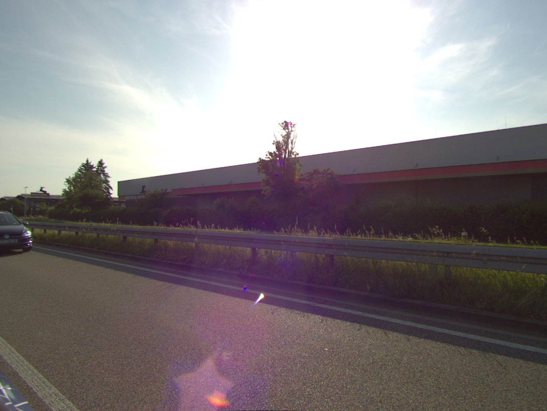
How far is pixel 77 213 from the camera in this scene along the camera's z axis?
7284cm

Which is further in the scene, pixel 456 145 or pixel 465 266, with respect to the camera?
pixel 456 145

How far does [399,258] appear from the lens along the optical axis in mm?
5530

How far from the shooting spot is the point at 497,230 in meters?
23.8

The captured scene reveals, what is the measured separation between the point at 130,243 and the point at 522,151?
3381 cm

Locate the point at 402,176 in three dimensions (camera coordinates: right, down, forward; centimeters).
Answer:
(1252, -269, 3341)

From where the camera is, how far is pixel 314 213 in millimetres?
32873

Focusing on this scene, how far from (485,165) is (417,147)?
27.4ft

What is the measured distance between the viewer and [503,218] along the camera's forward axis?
77.6 feet

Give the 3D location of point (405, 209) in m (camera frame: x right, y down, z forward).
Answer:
(10.48, 0.30, 27.48)

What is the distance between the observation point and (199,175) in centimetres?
6015

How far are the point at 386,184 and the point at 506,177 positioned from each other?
10.5 metres

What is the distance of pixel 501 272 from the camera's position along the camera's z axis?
193 inches

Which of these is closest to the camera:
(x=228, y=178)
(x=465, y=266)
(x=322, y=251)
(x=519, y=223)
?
(x=465, y=266)

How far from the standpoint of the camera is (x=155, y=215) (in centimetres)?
5157

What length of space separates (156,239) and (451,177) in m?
28.4

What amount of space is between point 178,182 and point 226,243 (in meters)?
58.8

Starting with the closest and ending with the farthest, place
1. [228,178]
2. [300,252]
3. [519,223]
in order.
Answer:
1. [300,252]
2. [519,223]
3. [228,178]

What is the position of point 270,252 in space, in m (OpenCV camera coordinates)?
(-0.08, 1.06, 7.89)

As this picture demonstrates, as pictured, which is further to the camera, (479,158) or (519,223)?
(479,158)

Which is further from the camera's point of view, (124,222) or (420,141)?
(124,222)

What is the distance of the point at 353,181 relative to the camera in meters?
36.7

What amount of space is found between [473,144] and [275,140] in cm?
1940
